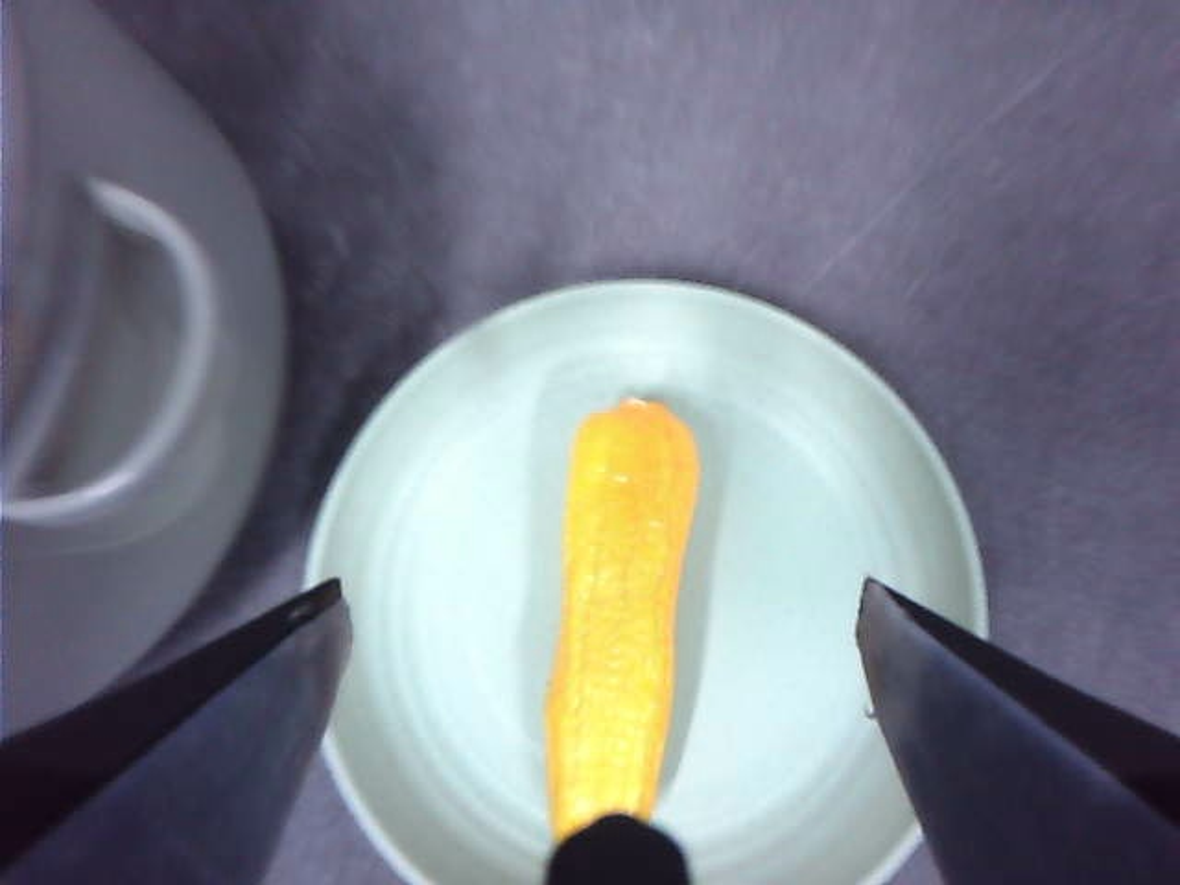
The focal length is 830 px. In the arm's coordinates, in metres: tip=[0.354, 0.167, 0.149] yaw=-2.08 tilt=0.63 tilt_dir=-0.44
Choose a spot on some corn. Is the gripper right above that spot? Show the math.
Corn: pixel (622, 609)
Where the gripper would land: (618, 624)
Error right in the picture: about 0.001 m
Error up in the picture: about 0.004 m
Picture right, in the arm's axes = (cos(yaw), sin(yaw)) = (cos(-2.08), sin(-2.08)) = (-0.487, -0.873)
Picture up, in the arm's axes = (-sin(yaw), cos(yaw)) = (0.873, -0.487)
Move = error right * picture right + error up * picture up = 0.001 * (-0.487, -0.873) + 0.004 * (0.873, -0.487) = (0.003, -0.003) m
New position = tip + move = (0.354, 0.167) + (0.003, -0.003) = (0.357, 0.164) m
Distance to move = sqrt(0.003^2 + (-0.003)^2) = 0.004 m
Lined up (within 0.02 m)? 0.004 < 0.02, so yes
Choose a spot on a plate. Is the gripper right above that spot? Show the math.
Plate: pixel (828, 482)
Where the gripper would land: (618, 624)
Error right in the picture: about 0.066 m
Error up in the picture: about 0.046 m
Picture right, in the arm's axes = (cos(yaw), sin(yaw)) = (cos(-2.08), sin(-2.08)) = (-0.487, -0.873)
Picture up, in the arm's axes = (-sin(yaw), cos(yaw)) = (0.873, -0.487)
Move = error right * picture right + error up * picture up = 0.066 * (-0.487, -0.873) + 0.046 * (0.873, -0.487) = (0.008, -0.080) m
New position = tip + move = (0.354, 0.167) + (0.008, -0.080) = (0.362, 0.087) m
Distance to move = sqrt(0.008^2 + (-0.080)^2) = 0.080 m
Lined up (within 0.02 m)? 0.080 >= 0.02, so no
